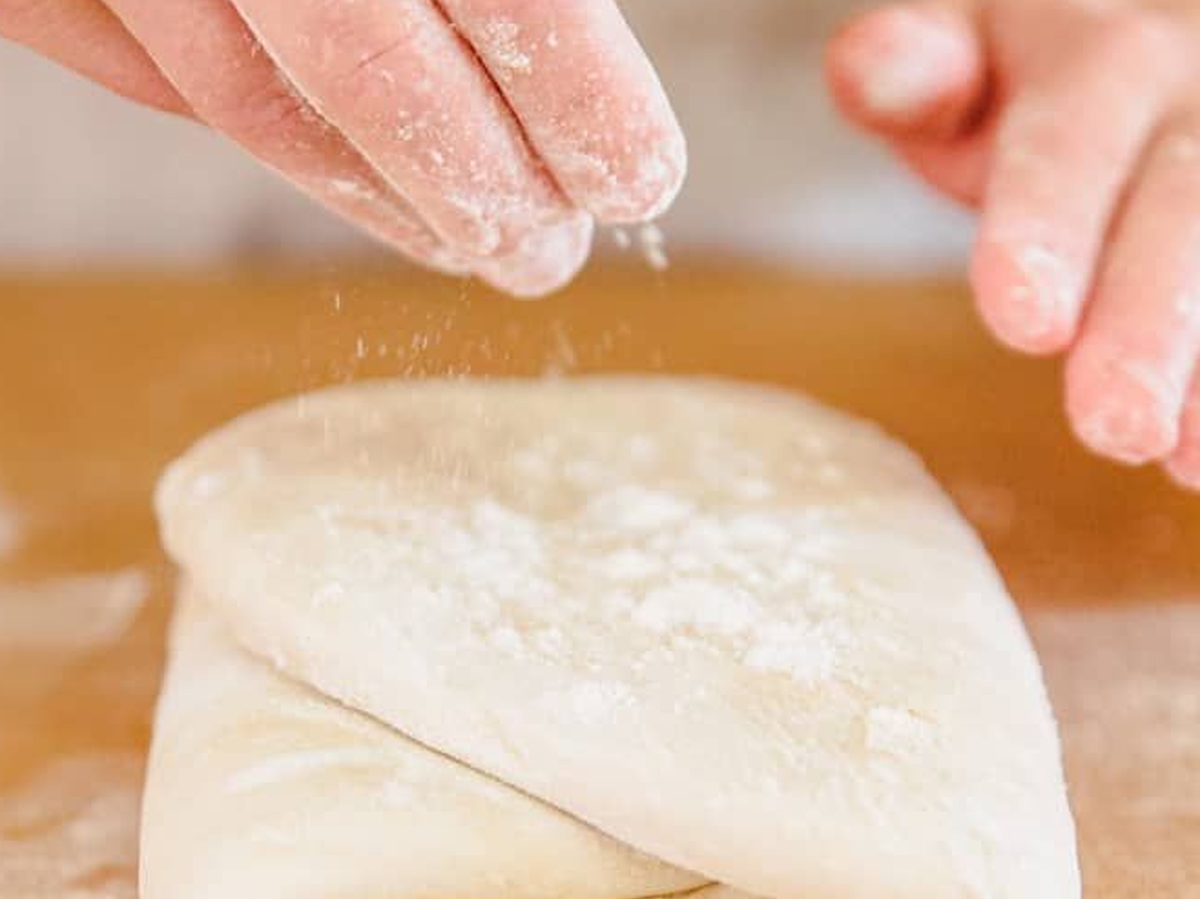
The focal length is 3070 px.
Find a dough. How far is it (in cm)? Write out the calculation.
Pixel: (597, 752)
Edge pixels: (165, 684), (1067, 817)
Size in the image = √((1067 − 165)² + (817 − 684)²) = 912 px
Physical size ≈ 11.5 cm
Depth = focal length × physical size / size in the image = 3070 × 11.5 / 912 = 38.7 cm
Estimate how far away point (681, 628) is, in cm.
40.1
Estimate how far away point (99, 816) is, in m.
0.441
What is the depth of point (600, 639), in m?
0.398
